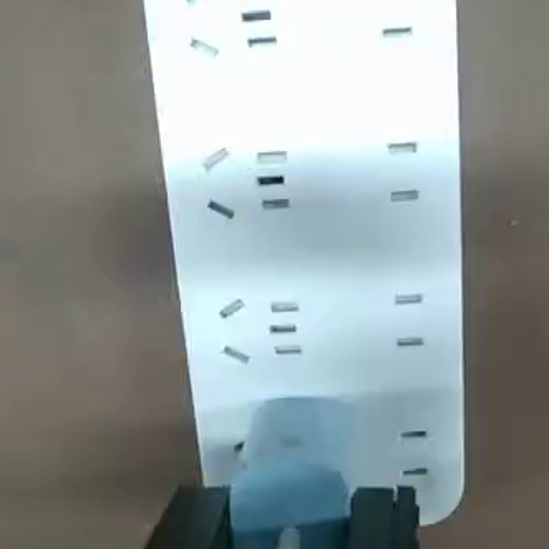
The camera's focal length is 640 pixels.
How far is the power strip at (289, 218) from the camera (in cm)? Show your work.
Actual size: about 8.0 cm
Edges: (169, 221), (459, 215)
Size in the image = sqrt((459 - 169)^2 + (221 - 215)^2) = 290 px
Depth = focal length * actual size / size in the image = 640 * 8.0 / 290 = 17.7 cm
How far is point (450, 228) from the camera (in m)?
0.178
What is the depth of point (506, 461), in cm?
22.1
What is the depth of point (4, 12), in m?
0.182
